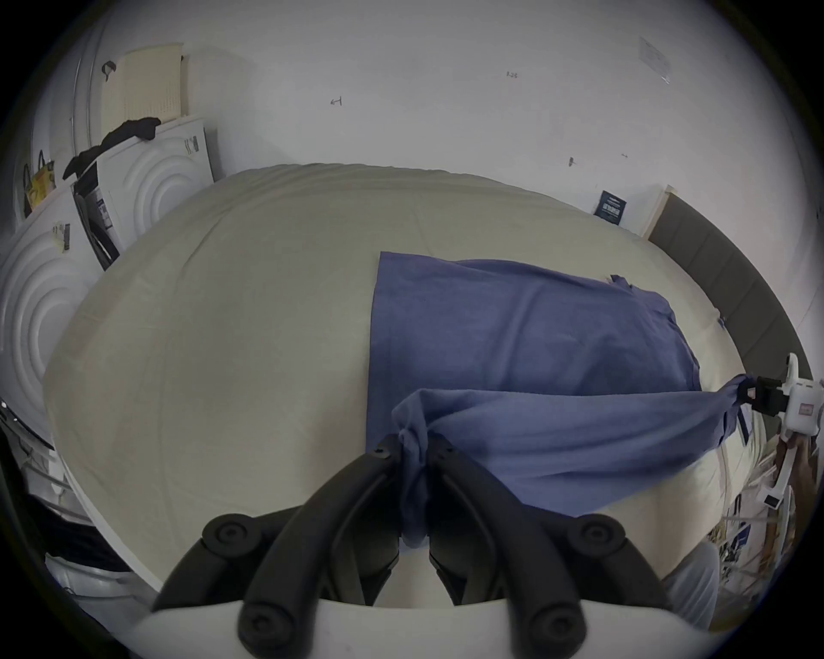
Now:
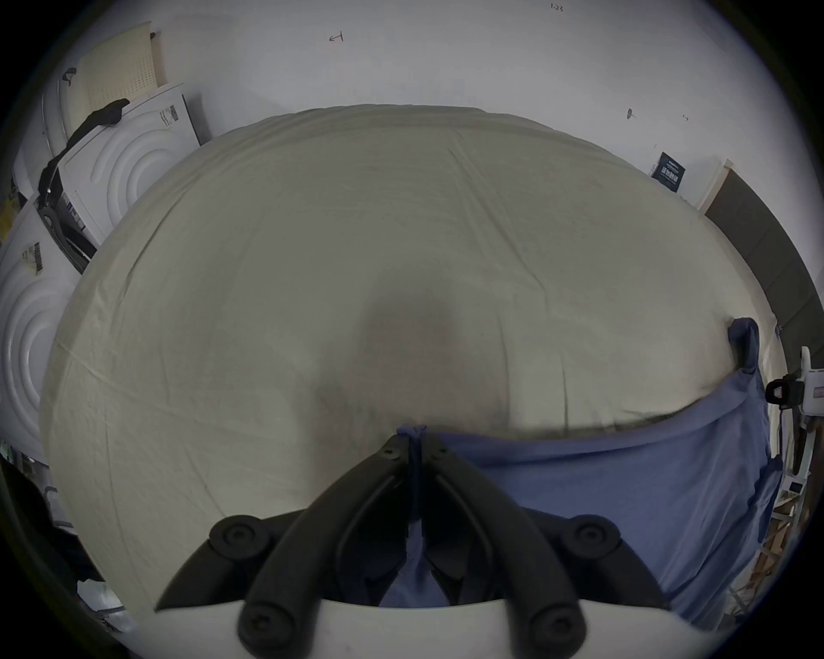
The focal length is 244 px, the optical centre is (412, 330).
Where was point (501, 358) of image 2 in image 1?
[423, 308]
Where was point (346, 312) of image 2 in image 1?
[352, 290]
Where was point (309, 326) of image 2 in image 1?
[334, 295]
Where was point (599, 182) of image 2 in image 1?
[519, 224]
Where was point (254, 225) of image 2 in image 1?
[293, 249]
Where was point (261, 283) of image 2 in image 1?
[305, 278]
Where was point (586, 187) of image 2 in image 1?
[505, 229]
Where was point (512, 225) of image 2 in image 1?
[440, 255]
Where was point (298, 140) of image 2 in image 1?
[309, 194]
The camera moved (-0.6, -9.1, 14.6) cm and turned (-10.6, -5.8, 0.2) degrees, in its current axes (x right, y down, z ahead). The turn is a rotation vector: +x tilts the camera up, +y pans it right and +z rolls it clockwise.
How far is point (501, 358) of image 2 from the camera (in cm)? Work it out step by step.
Match in image 1: (423, 308)
Lens distortion: small
Corrected for the turn = (423, 308) rotated by (10.6, 5.8, -0.2) degrees = (449, 261)
Disparity in y = 261 - 358 = -97 px
Pixels from centre = 261 - 330 = -69 px
Depth = (focal length · move down - pixels from centre · move ahead) / disparity = (244 · (-9.1) - (-69) · 14.6) / (-97) = (-2220.4 - (-1007.4)) / (-97) = -1213 / (-97) = 12.5 cm
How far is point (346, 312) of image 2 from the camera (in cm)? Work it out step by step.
Match in image 1: (352, 290)
Lens distortion: small
Corrected for the turn = (352, 290) rotated by (10.6, 5.8, -0.2) degrees = (375, 243)
Disparity in y = 243 - 312 = -69 px
Pixels from centre = 243 - 330 = -87 px
Depth = (focal length · move down - pixels from centre · move ahead) / disparity = (244 · (-9.1) - (-87) · 14.6) / (-69) = (-2220.4 - (-1270.2)) / (-69) = -950.2 / (-69) = 13.8 cm
